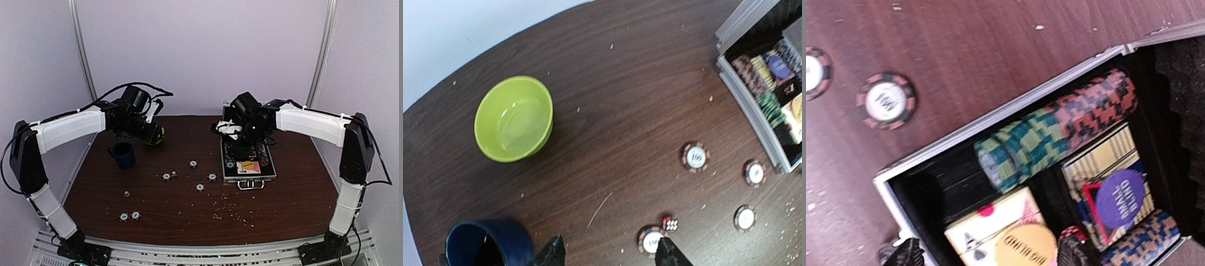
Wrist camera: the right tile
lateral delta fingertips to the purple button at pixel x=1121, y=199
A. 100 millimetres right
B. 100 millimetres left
A
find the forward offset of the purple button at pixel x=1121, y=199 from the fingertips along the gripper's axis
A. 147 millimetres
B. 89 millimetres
B
